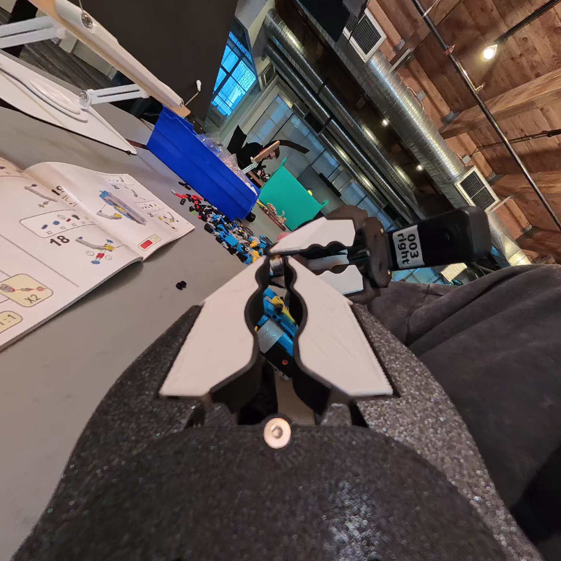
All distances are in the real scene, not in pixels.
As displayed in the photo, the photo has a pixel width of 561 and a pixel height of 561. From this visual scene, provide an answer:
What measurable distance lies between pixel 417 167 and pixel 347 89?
2068 mm

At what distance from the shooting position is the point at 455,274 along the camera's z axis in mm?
4551

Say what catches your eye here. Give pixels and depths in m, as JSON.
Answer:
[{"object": "blue bin", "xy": [197, 170], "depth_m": 0.583}, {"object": "grey table", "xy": [91, 349], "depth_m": 0.156}, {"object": "open instruction booklet", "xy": [76, 230], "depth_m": 0.194}]

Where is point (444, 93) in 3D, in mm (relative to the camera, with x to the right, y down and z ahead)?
(2409, -2753, 3456)

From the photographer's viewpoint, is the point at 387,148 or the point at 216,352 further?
the point at 387,148

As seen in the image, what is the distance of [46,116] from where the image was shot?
321 mm

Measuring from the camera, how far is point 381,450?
1.93 inches

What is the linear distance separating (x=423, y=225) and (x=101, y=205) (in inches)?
12.86

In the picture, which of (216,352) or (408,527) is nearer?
(408,527)

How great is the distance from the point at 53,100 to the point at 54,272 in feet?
1.25

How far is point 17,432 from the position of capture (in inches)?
4.23

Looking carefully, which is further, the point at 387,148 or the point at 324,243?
the point at 387,148

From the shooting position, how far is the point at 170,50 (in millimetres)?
392

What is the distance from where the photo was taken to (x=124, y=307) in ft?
0.65

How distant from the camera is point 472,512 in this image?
0.04m

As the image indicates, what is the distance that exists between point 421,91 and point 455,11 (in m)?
0.96

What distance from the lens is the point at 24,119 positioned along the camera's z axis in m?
0.29

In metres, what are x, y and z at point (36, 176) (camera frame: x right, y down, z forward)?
(-0.231, -0.099, 0.223)
